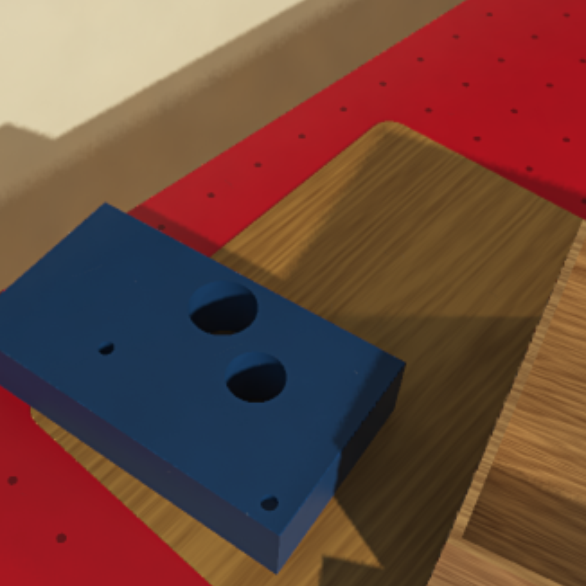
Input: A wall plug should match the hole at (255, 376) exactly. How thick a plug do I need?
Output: Around 27 millimetres
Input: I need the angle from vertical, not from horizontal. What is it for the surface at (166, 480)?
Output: Around 0 degrees
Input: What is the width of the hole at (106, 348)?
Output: Around 8 millimetres
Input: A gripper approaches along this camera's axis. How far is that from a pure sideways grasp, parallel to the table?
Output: Around 50 degrees
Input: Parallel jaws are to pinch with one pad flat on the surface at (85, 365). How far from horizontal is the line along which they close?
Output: Around 90 degrees
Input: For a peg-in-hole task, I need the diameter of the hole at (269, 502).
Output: Around 7 millimetres
